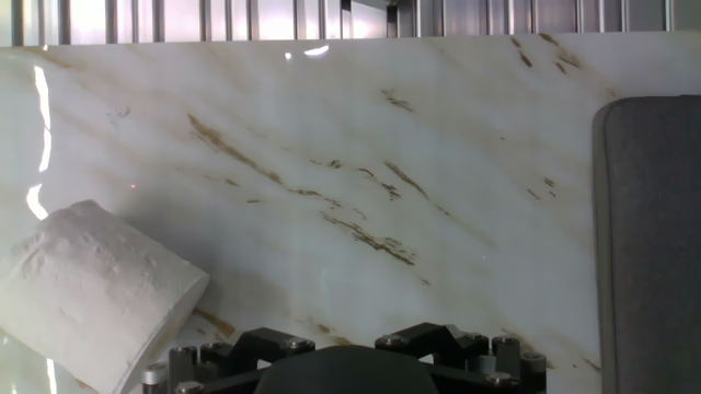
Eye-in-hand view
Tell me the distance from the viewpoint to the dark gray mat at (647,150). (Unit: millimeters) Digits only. 405
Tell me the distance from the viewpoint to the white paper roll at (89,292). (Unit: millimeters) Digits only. 323
